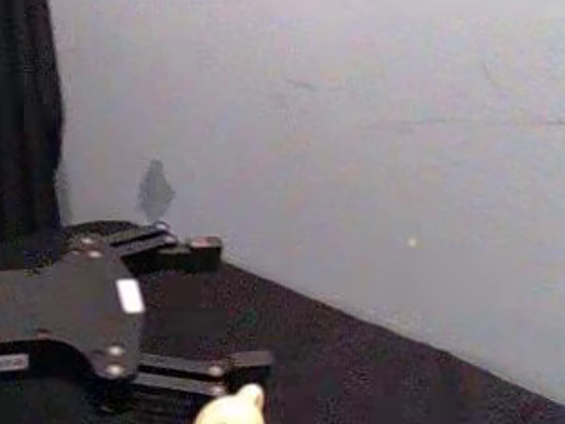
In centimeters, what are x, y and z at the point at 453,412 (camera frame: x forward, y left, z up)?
(46.7, -10.7, -12.7)

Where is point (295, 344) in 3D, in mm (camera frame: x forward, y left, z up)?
(554, -9, -102)

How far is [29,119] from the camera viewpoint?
2.908 ft

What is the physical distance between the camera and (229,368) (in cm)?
29.3

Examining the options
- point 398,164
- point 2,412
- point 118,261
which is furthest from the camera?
point 398,164

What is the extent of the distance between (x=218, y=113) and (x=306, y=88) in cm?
11.8

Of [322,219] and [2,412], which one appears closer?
[2,412]

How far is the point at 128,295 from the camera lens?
0.309 metres

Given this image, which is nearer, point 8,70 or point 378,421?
point 378,421

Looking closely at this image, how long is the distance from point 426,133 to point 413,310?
0.451 ft

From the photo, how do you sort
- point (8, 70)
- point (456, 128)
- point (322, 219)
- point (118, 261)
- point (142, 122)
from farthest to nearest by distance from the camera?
1. point (8, 70)
2. point (142, 122)
3. point (322, 219)
4. point (456, 128)
5. point (118, 261)

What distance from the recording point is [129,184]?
0.826 meters

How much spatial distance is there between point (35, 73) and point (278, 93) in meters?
0.410

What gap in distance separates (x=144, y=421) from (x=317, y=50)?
0.315 metres

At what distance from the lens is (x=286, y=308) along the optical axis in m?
0.614

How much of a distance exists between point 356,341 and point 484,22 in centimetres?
24.5

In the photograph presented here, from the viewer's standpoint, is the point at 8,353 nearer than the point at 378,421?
Yes

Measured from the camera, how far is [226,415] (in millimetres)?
138

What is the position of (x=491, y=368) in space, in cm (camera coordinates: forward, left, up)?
(52.5, -14.6, -11.1)

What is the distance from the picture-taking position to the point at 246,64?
64.0 cm

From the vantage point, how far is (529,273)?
19.27 inches

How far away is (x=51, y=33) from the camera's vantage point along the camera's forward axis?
2.890 ft

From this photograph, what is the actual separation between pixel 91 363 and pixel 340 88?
1.157 feet
